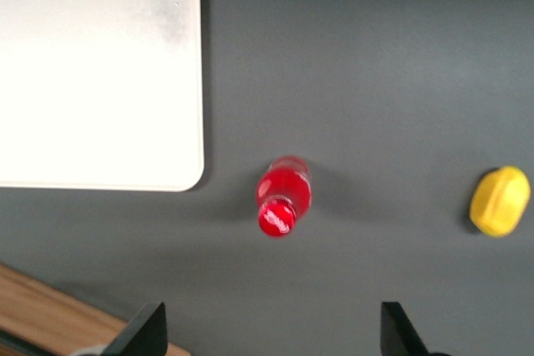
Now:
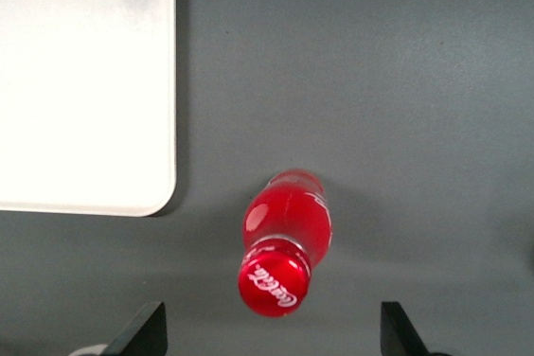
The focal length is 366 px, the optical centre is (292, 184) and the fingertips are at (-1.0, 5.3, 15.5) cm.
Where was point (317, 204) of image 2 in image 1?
[301, 179]
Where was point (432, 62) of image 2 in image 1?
[384, 78]
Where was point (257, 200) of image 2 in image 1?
[264, 177]
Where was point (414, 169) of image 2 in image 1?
[373, 154]
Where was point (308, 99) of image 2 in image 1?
[297, 105]
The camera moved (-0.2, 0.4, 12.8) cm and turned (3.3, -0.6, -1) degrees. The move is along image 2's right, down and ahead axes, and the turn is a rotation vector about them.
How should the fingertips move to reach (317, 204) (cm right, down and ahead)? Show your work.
Same point in image 1: (301, 179)
Lens distortion: small, but the parallax is too slight for a reliable depth
Estimated depth ≈ 20.3 cm
Right of the camera = (x − centre x) × depth / focal length = (317 − 292) × 20.3 / 366 = 1.4 cm
Down from the camera = (y − centre y) × depth / focal length = (204 − 184) × 20.3 / 366 = 1.1 cm
Offset = (right, down, depth) − fingertips = (1.4, 1.1, 20.3) − (-1.0, 5.3, 15.5) = (2.4, -4.2, 4.8) cm
If I closed now, would that point be between the fingertips? no
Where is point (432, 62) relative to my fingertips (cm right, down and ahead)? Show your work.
Same point in image 1: (384, 78)
Lens distortion: small
With the camera's turn undone = (384, 78) rotated by (-3.3, 0.6, 1) degrees = (388, 102)
Parallax in x = 388 − 432 = -44 px
Pixels from centre = 388 − 292 = 96 px
Depth = (focal length × move right − pixels from centre × move ahead) / parallax = (366 × (-0.2) − 96 × 12.8) / (-44) = (-73.2 − 1228.8) / (-44) = -1302 / (-44) = 29.6 cm
Right of the camera = (x − centre x) × depth / focal length = (432 − 292) × 29.6 / 366 = 11.3 cm
Down from the camera = (y − centre y) × depth / focal length = (62 − 184) × 29.6 / 366 = -9.9 cm
Offset = (right, down, depth) − fingertips = (11.3, -9.9, 29.6) − (-1.0, 5.3, 15.5) = (12.3, -15.2, 14.1) cm
If I closed now, would that point be between the fingertips? no
